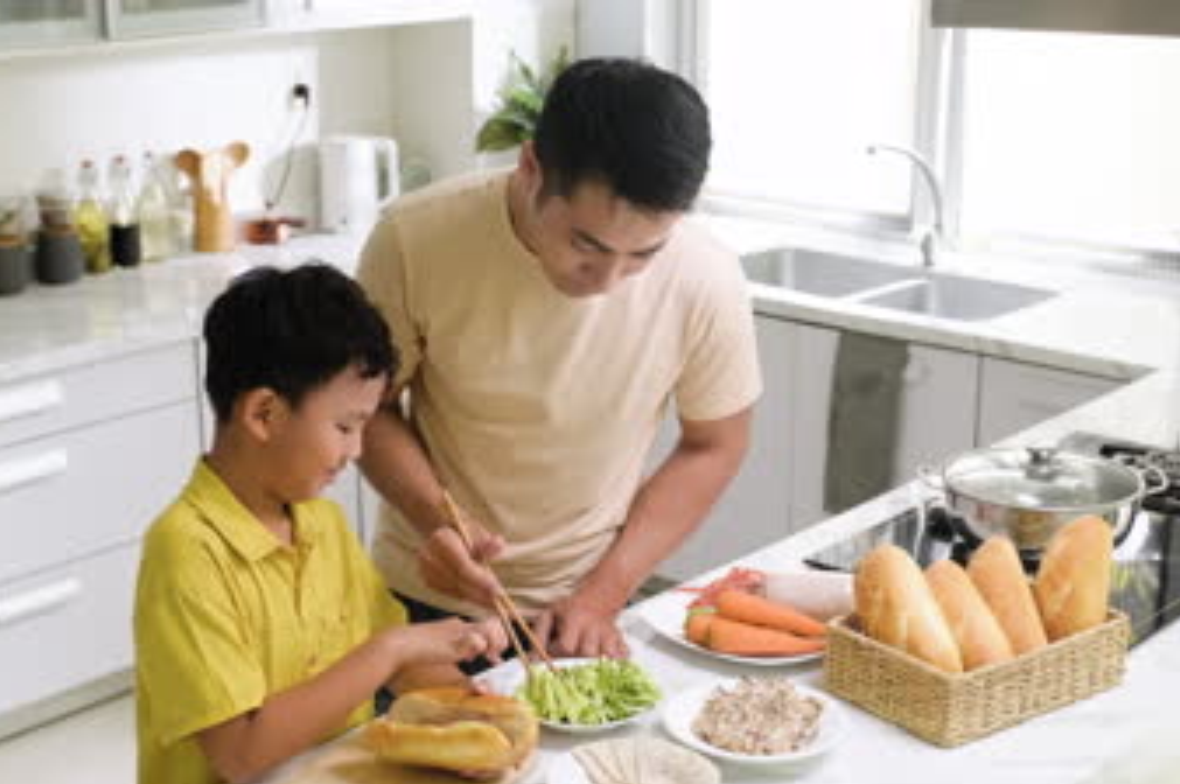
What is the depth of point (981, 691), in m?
1.861
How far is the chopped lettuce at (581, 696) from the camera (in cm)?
187.8
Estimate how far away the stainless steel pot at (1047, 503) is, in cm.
221.7
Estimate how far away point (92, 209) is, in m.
3.945
